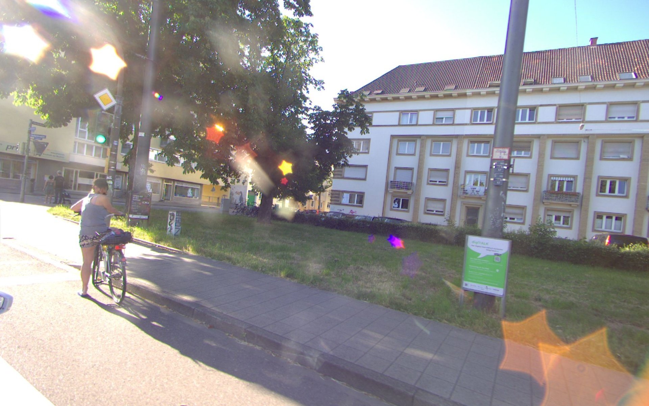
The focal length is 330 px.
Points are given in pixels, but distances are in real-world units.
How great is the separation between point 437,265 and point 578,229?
27728 millimetres

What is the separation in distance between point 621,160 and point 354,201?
25172 millimetres

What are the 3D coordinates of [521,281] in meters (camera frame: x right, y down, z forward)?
(5.16, 1.77, 8.80)

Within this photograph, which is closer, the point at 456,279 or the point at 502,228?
the point at 502,228

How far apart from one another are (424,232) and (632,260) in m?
9.82

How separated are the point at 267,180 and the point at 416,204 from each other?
2243cm

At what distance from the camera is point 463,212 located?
3500cm

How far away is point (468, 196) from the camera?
112 feet

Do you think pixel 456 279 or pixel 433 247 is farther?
pixel 433 247

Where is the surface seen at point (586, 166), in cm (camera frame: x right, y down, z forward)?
(2345, -394, 3005)

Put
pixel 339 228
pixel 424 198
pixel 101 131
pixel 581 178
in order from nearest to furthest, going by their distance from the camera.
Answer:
pixel 101 131, pixel 339 228, pixel 581 178, pixel 424 198

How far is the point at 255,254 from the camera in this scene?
8406 millimetres

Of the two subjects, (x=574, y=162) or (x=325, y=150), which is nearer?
(x=325, y=150)

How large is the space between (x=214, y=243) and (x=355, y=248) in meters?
5.76

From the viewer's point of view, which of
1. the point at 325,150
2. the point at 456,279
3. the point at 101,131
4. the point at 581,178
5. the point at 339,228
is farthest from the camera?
the point at 581,178

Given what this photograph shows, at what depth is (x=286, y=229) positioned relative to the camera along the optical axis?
17685 millimetres

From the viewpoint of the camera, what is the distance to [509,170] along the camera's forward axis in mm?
5409

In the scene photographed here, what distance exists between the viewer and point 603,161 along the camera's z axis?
29674 millimetres

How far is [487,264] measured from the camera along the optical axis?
5498 millimetres

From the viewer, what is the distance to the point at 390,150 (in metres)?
38.5

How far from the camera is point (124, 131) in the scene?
18.8m

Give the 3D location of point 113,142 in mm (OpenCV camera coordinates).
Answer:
(-5732, -1788, 8983)

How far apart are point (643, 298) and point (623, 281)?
3.73 metres
